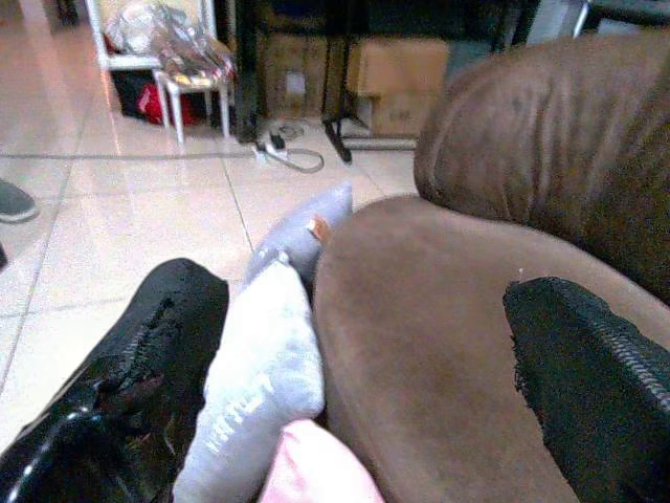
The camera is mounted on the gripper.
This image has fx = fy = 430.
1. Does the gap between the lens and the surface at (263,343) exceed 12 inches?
yep
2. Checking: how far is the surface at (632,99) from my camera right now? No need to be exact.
26 inches
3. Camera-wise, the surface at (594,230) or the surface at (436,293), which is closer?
the surface at (436,293)
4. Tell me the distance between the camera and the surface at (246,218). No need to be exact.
55 inches
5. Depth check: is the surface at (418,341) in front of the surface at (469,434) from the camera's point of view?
nope
